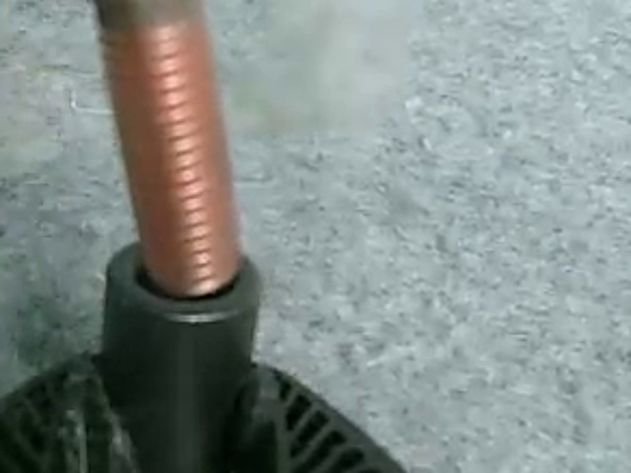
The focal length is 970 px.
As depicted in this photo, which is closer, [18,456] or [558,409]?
[18,456]

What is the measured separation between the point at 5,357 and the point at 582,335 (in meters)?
0.127

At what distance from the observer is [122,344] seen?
0.370ft

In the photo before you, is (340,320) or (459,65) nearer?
(340,320)

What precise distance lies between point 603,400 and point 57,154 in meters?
0.139

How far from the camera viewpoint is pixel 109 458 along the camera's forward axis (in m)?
0.118

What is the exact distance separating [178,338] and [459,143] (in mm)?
170

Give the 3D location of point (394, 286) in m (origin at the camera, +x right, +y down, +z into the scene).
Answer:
(0.018, 0.011, 0.228)

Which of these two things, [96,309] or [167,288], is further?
[96,309]

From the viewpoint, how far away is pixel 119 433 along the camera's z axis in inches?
4.64

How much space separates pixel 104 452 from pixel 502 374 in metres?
0.119

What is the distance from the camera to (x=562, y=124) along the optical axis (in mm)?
279

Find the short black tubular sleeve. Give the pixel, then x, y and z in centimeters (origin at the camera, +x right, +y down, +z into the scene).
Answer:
(178, 387), at (-1.6, 1.8, 11.3)

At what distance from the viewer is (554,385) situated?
8.55 inches

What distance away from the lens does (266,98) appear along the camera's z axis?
0.266 metres

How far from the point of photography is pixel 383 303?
0.735 ft

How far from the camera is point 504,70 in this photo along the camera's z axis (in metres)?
0.292

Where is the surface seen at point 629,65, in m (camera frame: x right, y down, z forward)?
(0.094, -0.052, 0.304)
